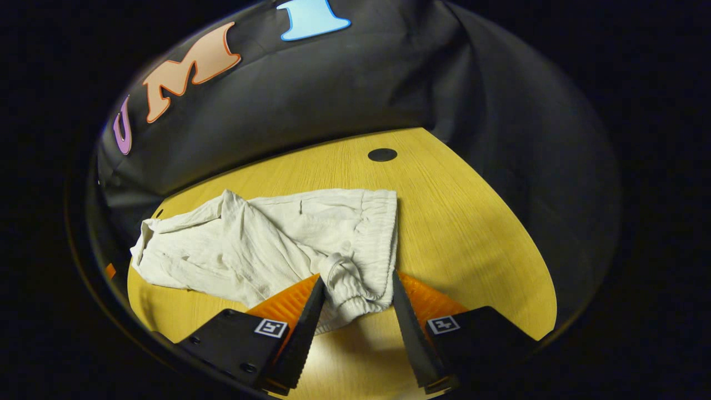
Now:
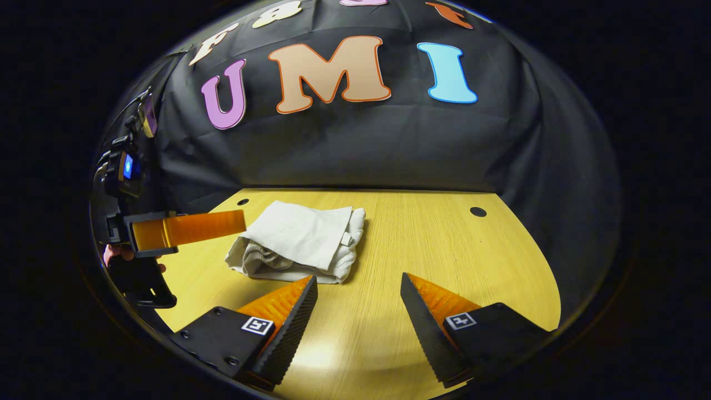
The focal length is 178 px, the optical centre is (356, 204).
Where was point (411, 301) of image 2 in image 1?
on the gripper
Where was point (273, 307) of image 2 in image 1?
on the gripper
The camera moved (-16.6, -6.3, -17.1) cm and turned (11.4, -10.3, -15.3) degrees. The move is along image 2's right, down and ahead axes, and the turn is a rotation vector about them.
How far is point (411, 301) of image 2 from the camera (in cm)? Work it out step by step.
Same point in image 1: it moves with the camera, so can't triangulate
Depth: about 11.3 cm
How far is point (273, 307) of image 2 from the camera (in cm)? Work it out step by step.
Same point in image 1: it moves with the camera, so can't triangulate
Depth: about 8.9 cm
